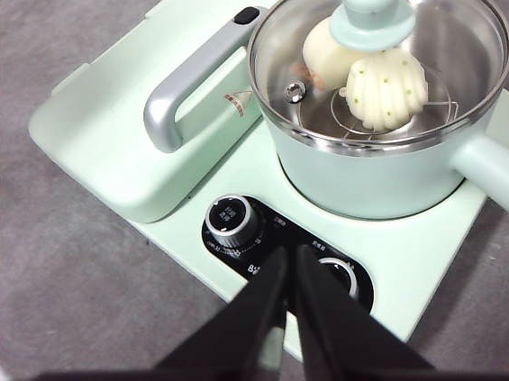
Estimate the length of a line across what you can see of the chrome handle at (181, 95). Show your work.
True span ~ 11.4 cm
Opposite edges: (152, 140), (232, 18)
Span in the image = sqrt((232 - 152)**2 + (140 - 18)**2) = 146 px
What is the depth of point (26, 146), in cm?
46.2
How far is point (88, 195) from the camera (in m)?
0.409
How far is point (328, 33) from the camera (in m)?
0.292
